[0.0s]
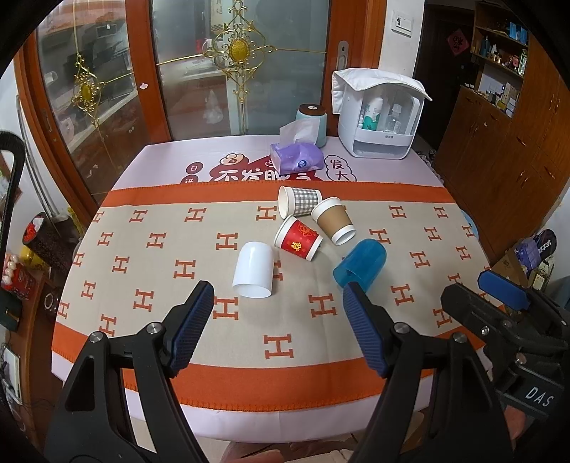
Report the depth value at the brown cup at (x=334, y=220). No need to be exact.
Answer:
Roughly 46 centimetres from the viewpoint.
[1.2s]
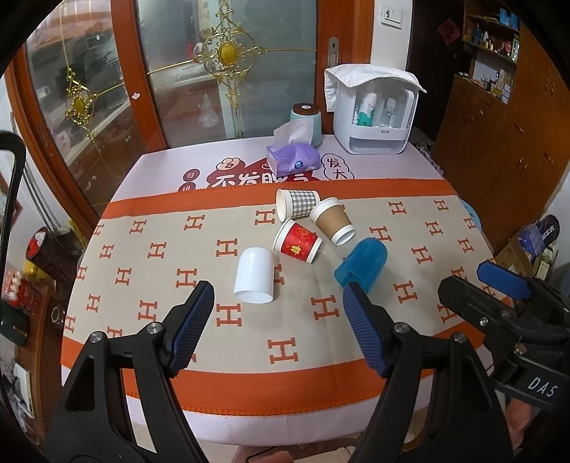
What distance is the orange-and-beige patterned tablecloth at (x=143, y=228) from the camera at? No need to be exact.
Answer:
I'd estimate 52 centimetres.
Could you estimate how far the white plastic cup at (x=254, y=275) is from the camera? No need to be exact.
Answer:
Roughly 38 centimetres.
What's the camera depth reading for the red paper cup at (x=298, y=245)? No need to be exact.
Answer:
The red paper cup at (x=298, y=245) sits about 42 centimetres away.
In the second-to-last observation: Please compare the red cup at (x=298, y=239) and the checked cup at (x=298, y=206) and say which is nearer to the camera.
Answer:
That's the red cup.
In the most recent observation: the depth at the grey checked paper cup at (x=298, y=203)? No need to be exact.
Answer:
Its depth is about 49 centimetres.
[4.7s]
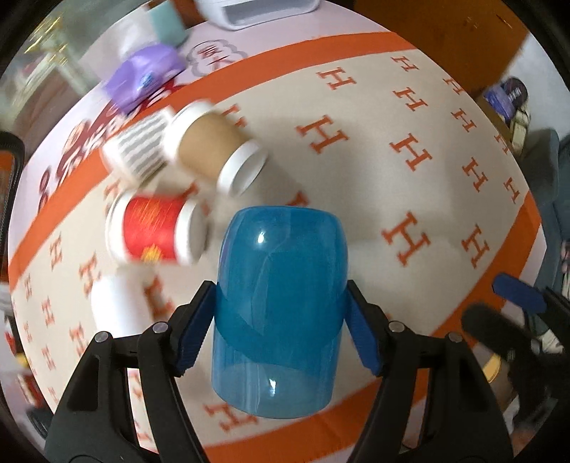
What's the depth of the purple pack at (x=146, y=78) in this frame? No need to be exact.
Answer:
The camera is 26 centimetres from the purple pack at (x=146, y=78).
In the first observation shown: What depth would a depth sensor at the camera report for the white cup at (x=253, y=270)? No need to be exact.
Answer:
Around 38 centimetres.
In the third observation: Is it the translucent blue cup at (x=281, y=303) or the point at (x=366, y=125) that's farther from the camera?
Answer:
Farther: the point at (x=366, y=125)
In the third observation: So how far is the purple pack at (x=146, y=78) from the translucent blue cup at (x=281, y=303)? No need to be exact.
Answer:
~39 centimetres
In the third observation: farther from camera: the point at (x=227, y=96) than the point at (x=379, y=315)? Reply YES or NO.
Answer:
YES
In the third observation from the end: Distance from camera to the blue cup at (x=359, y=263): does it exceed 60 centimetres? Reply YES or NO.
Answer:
NO
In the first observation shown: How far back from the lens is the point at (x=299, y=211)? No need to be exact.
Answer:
Around 50 centimetres.
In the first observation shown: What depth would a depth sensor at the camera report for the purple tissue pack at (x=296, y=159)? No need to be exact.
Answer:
Depth: 62 centimetres.
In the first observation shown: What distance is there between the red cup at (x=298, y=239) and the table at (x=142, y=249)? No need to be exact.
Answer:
Best guess: 37 centimetres.
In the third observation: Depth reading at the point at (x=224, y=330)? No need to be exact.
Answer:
Somewhere near 10 centimetres.
